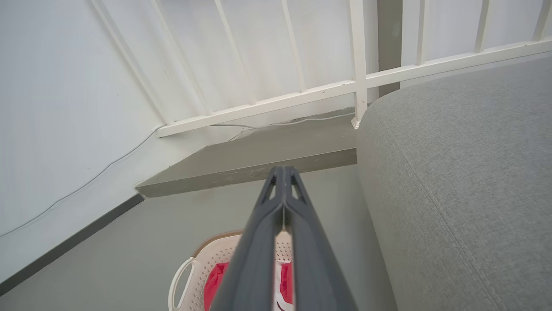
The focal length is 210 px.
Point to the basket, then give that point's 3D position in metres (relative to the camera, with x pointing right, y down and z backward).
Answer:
(202, 268), at (-0.173, 0.271, -0.497)

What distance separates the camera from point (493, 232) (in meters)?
0.177

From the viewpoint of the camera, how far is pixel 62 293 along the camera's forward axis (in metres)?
0.663

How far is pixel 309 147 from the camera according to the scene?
0.819 meters

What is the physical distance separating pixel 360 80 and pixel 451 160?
567 mm

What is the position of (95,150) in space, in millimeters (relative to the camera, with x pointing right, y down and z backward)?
(-706, -16, -805)

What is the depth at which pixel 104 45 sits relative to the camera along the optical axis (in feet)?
2.379

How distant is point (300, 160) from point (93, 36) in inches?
33.41

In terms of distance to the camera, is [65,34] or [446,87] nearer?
[446,87]

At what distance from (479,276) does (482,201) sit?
0.233 feet

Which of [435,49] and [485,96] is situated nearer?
[485,96]

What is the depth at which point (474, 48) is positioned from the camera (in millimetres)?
663

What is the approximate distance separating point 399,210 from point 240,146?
0.786m

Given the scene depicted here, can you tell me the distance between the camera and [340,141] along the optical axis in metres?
0.788

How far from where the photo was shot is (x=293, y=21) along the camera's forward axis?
0.864 meters

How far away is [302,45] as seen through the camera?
0.915 meters

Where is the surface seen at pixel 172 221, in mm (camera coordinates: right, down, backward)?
(-399, 257, -806)

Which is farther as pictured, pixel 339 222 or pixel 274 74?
pixel 274 74
